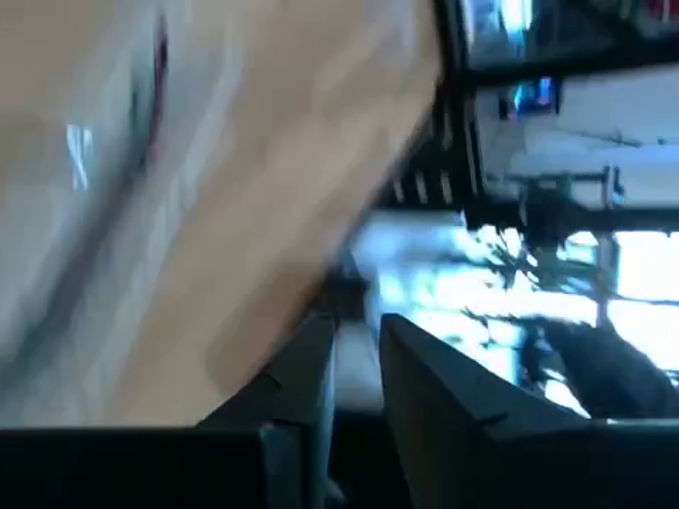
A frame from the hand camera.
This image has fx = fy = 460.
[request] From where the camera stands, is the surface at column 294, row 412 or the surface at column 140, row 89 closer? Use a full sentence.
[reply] Of the surface at column 294, row 412 and the surface at column 140, row 89, the camera is closer to the surface at column 294, row 412.
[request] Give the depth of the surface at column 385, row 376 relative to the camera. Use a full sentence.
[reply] The surface at column 385, row 376 lies at roughly 3.9 inches from the camera.
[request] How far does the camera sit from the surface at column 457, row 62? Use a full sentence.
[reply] In camera coordinates, the surface at column 457, row 62 has a depth of 25.2 inches.
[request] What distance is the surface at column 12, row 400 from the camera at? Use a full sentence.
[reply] The z-distance from the camera to the surface at column 12, row 400 is 7.6 inches.
